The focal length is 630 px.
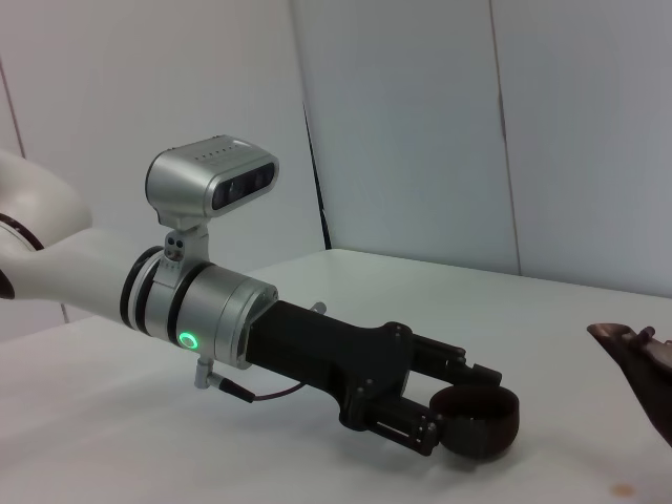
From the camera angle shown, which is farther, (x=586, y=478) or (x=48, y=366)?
(x=48, y=366)

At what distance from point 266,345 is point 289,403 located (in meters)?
0.13

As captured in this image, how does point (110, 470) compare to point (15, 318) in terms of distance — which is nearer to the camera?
point (110, 470)

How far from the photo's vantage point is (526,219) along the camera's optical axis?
70.8 centimetres

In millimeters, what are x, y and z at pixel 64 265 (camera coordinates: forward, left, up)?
(414, 180, -8)

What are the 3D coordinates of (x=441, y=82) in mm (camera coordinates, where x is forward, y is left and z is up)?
(746, -115, 200)

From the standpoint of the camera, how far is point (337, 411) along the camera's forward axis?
0.47 m

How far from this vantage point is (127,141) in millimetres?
858

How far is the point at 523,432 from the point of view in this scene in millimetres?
404

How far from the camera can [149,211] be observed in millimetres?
888

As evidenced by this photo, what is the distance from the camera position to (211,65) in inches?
35.71

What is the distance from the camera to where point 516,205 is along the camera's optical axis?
71.4 centimetres

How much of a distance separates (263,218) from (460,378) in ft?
2.06

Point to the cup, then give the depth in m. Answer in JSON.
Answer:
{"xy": [475, 421], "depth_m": 0.368}

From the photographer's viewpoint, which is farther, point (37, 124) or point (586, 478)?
point (37, 124)

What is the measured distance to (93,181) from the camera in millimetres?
841

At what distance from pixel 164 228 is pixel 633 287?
0.61 metres

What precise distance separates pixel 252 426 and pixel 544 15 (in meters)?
0.46
